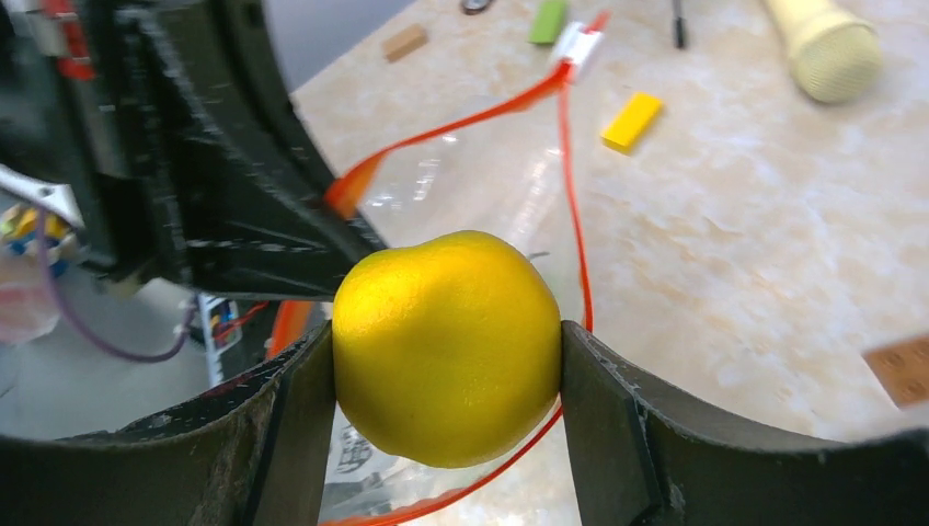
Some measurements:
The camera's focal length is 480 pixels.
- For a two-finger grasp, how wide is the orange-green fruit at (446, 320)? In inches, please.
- 2.4 in.
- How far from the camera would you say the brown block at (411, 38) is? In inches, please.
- 21.3 in.
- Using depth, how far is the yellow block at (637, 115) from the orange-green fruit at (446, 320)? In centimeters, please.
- 32.6 cm.
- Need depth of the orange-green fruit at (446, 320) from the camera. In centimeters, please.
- 12.6 cm.
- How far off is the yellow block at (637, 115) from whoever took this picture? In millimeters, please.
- 384 mm.
